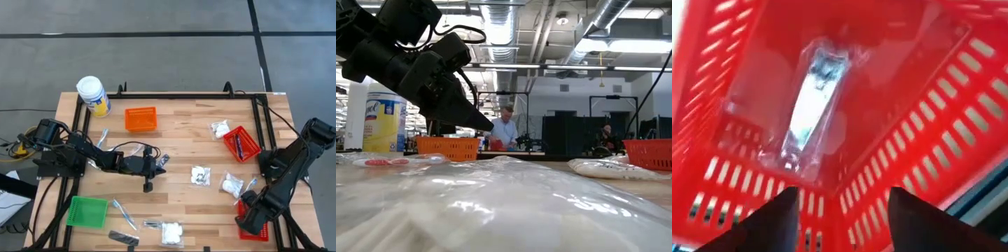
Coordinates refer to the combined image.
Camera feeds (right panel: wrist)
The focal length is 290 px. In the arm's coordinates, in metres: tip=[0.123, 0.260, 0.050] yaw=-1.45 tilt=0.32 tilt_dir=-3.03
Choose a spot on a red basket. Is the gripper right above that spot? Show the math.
Red basket: at (958, 104)
Where the gripper would land: (836, 114)
Gap right in the picture ≈ 0.051 m
Gap up in the picture ≈ 0.020 m
Picture right, in the arm's axes = (cos(yaw), sin(yaw)) = (cos(-1.45), sin(-1.45)) = (0.121, -0.993)
Picture up, in the arm's axes = (-sin(yaw), cos(yaw)) = (0.993, 0.121)
Move = gap right * picture right + gap up * picture up = 0.051 * (0.121, -0.993) + 0.020 * (0.993, 0.121) = (0.026, -0.048) m
Goal = tip + move = (0.123, 0.260) + (0.026, -0.048) = (0.149, 0.212) m
Length of the move = sqrt(0.026^2 + (-0.048)^2) = 0.055 m
Lined up (within 0.02 m)? 0.055 >= 0.02, so no
